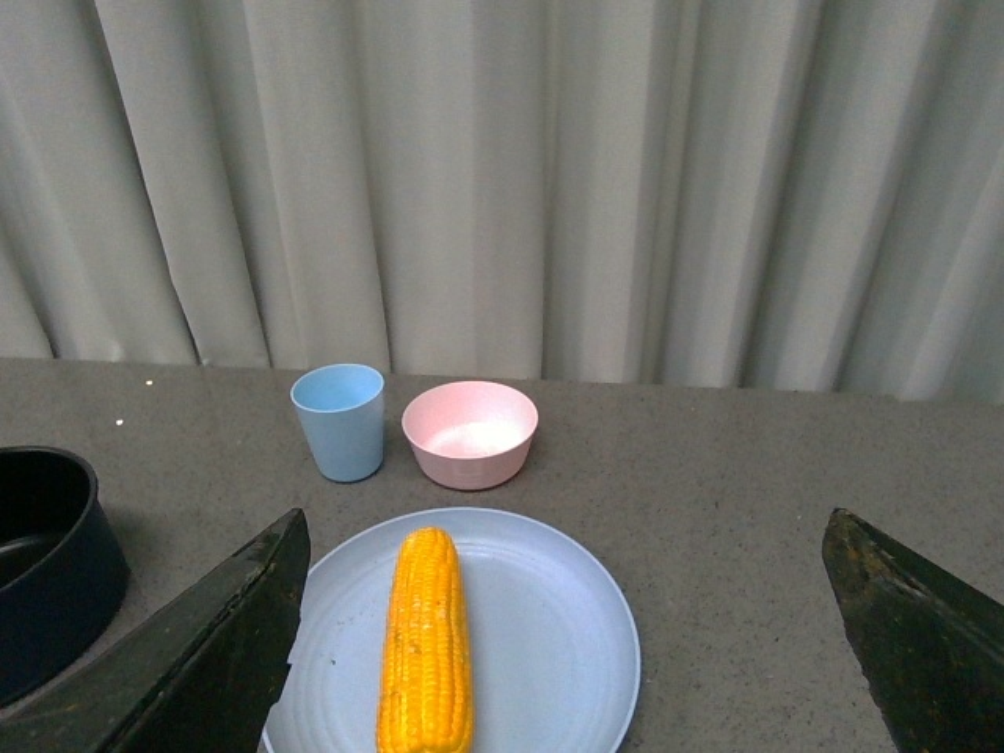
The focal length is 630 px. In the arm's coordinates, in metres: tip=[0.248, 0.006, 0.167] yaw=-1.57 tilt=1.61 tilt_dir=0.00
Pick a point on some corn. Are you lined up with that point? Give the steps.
Corn: pixel (427, 642)
Going straight down, the gripper lands: below the picture
Error right in the picture ≈ -0.056 m
Error up in the picture ≈ 0.161 m
Picture right, in the arm's axes = (cos(yaw), sin(yaw)) = (cos(-1.57), sin(-1.57)) = (0.001, -1.000)
Picture up, in the arm's axes = (-sin(yaw), cos(yaw)) = (1.000, 0.001)
Move = error right * picture right + error up * picture up = -0.056 * (0.001, -1.000) + 0.161 * (1.000, 0.001) = (0.161, 0.056) m
Target = tip + move = (0.248, 0.006) + (0.161, 0.056) = (0.409, 0.062) m
Distance to move = sqrt(0.161^2 + 0.056^2) = 0.170 m
Lined up (within 0.02 m)? 0.170 >= 0.02, so no
